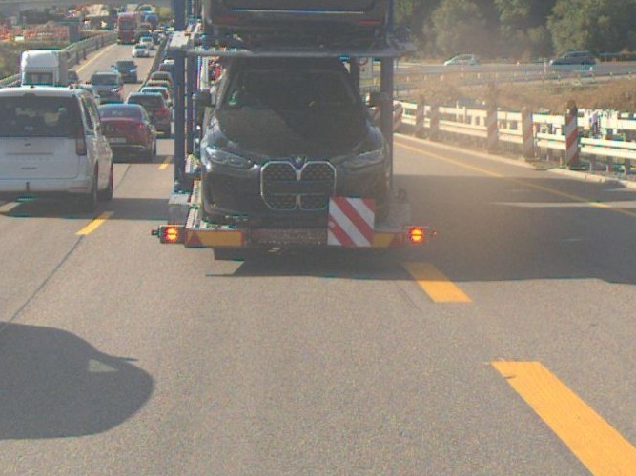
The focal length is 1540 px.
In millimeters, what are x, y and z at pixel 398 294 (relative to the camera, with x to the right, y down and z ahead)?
(666, 443, 12916)

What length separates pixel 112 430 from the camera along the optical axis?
7576mm

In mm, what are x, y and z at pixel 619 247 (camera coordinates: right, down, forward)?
(3263, 100, 16805)

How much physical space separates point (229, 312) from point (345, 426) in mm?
4246

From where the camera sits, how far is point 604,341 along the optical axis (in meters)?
10.3

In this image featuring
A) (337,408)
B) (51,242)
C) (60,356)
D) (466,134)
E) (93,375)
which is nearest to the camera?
(337,408)

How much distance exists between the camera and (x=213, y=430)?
749 centimetres

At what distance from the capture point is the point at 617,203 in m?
24.0

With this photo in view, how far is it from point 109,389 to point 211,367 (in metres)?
0.86

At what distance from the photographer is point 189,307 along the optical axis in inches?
476

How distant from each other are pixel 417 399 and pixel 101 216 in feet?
46.7

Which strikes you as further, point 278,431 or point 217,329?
point 217,329

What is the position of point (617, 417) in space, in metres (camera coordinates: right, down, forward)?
(1.51, 0.86, 7.87)

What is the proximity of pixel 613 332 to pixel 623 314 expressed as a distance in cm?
69

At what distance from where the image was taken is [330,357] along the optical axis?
983 centimetres

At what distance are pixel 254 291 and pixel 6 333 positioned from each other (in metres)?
2.83

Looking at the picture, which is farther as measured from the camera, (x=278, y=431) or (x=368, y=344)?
(x=368, y=344)

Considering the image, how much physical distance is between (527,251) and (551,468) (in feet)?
32.3

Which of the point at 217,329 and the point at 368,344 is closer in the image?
the point at 368,344

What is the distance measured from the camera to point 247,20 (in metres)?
14.6

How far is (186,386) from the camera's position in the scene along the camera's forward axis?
28.8ft

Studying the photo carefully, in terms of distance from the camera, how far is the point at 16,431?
7.54 meters

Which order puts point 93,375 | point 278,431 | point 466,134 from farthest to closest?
point 466,134 → point 93,375 → point 278,431
